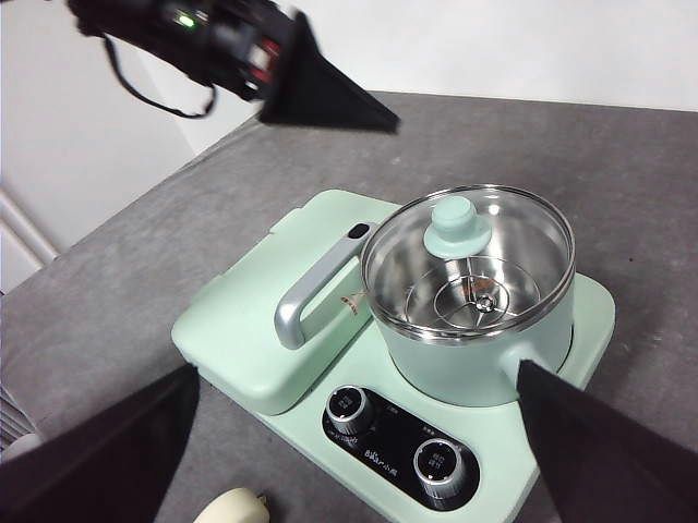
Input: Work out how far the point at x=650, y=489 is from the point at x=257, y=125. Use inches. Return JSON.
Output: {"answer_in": 39.3}
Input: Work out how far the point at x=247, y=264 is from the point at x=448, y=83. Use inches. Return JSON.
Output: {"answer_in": 20.7}
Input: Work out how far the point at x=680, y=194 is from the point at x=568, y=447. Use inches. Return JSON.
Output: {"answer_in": 21.7}
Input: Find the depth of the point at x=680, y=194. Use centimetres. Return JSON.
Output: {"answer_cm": 53.9}
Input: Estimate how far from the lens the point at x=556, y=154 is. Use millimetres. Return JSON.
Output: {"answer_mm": 653}
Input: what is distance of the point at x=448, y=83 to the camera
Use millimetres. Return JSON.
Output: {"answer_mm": 846}
